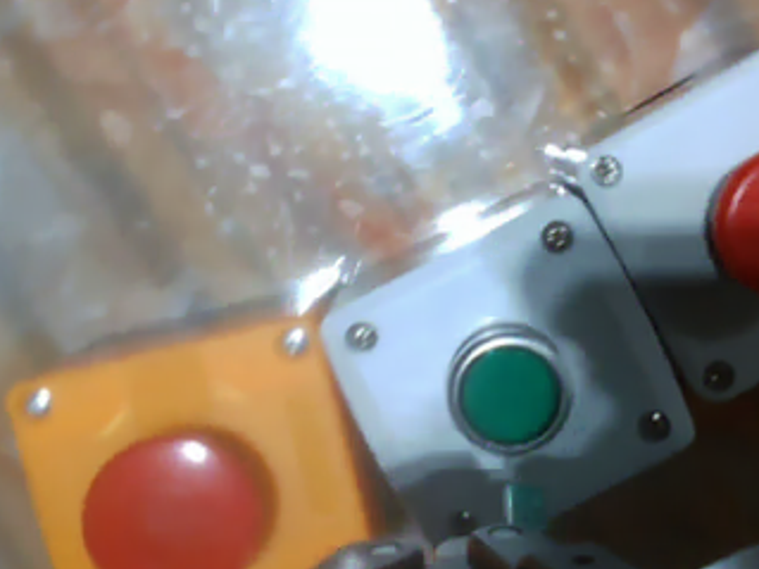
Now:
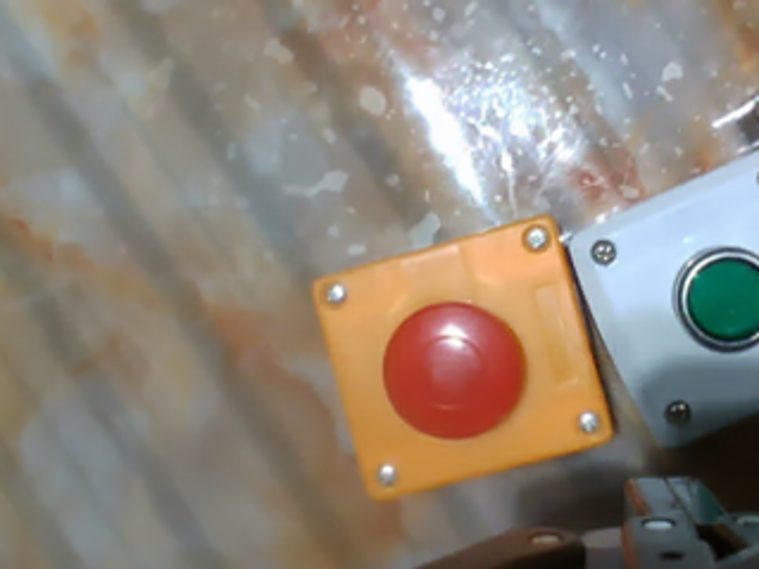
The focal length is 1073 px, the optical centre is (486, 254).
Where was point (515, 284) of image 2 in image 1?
[263, 399]
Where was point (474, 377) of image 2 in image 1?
[199, 527]
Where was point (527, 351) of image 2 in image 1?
[276, 476]
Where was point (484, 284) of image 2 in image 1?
[224, 400]
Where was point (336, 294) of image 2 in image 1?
[39, 404]
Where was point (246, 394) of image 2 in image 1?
out of view
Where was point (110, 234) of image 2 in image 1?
out of view
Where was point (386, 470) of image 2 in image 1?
out of view
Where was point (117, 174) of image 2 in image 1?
out of view
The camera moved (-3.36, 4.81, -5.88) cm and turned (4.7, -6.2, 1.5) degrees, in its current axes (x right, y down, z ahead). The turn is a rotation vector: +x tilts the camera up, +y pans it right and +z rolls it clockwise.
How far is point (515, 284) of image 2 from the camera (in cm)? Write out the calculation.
Same point in image 1: (263, 399)
Lens distortion: small
Without the rotation = (263, 399) rotated by (-4.7, 6.2, -1.5) degrees = (385, 491)
Parallax in y = 491 - 284 = 207 px
Pixels from centre = 491 - 254 = 237 px
Depth = (focal length · move down - pixels from centre · move ahead) / parallax = (1073 · 4.81 - 237 · (-5.88)) / 207 = (5161.13 - (-1393.56)) / 207 = 6554.69 / 207 = 31.7 cm
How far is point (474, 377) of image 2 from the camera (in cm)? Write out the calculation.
Same point in image 1: (199, 527)
Lens distortion: small
Without the rotation = (199, 527) rotated by (-4.7, 6.2, -1.5) degrees = (323, 622)
Parallax in y = 622 - 377 = 245 px
Pixels from centre = 622 - 254 = 368 px
Depth = (focal length · move down - pixels from centre · move ahead) / parallax = (1073 · 4.81 - 368 · (-5.88)) / 245 = (5161.13 - (-2163.84)) / 245 = 7324.97 / 245 = 29.9 cm
